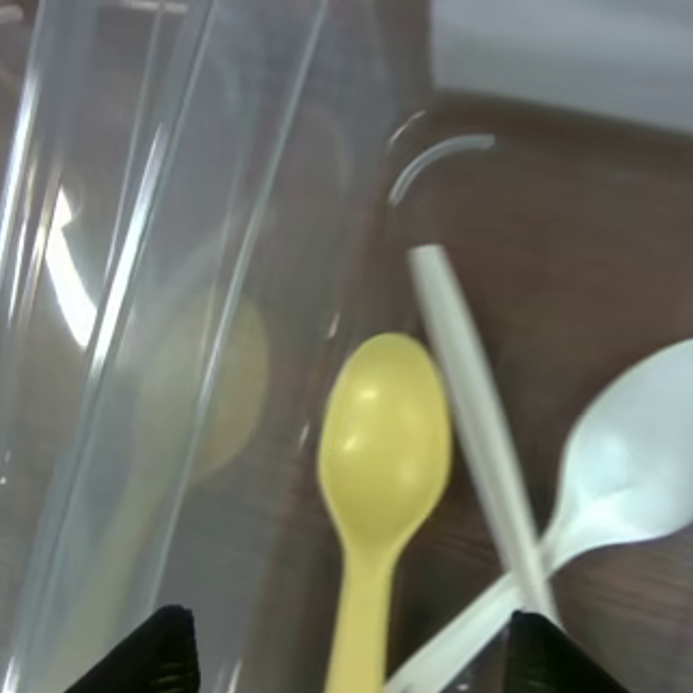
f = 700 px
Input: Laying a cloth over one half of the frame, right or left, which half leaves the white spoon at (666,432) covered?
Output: right
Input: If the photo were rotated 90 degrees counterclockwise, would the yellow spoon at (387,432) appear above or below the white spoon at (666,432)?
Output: below
